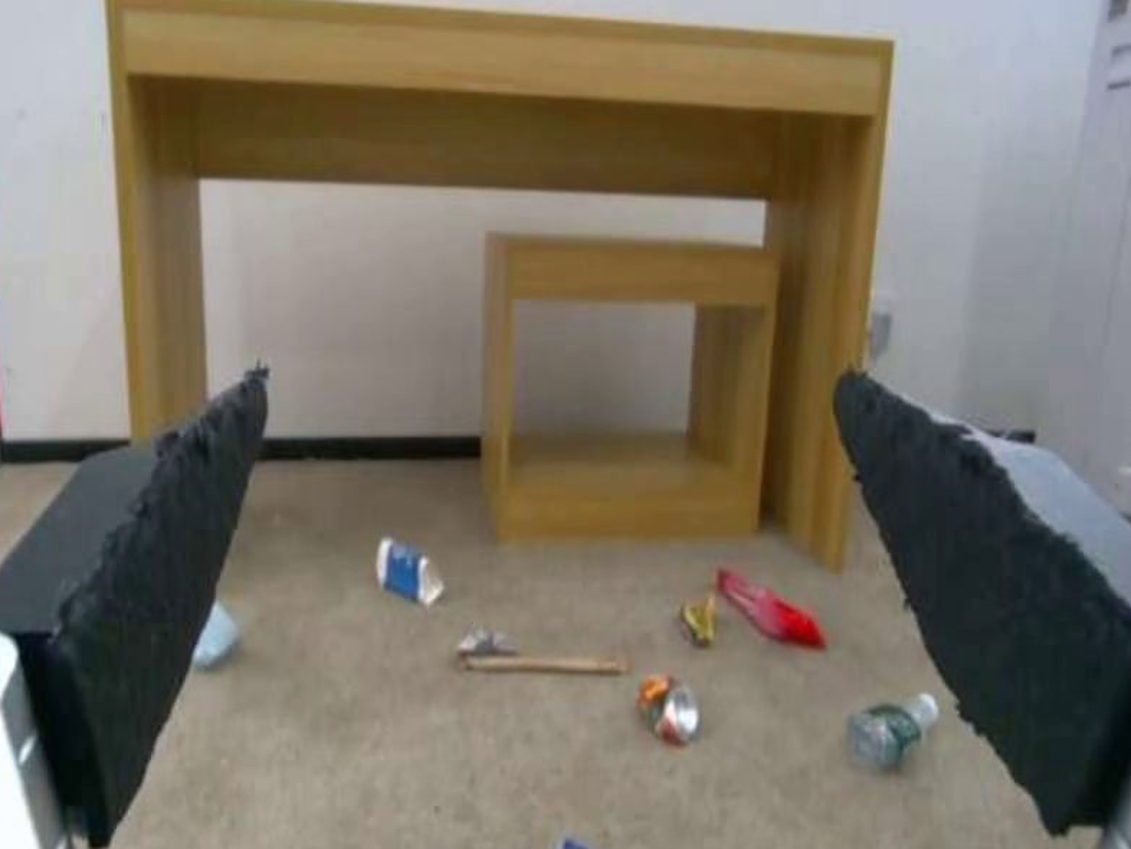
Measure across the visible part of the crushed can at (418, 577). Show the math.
Actual size ≈ 12.8 cm
Edges: (377, 559), (442, 587)
Size in the image = √((442 − 377)² + (587 − 559)²) = 71 px
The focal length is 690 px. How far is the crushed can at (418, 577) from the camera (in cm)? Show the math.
Distance from the camera = focal length × actual size / size in the image = 690 × 12.8 / 71 = 124.4 cm
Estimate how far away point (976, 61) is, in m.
1.919
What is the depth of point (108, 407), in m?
1.746
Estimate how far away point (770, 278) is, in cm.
143.7
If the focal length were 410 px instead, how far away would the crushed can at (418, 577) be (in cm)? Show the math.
Distance from the camera = focal length × actual size / size in the image = 410 × 12.8 / 71 = 73.9 cm
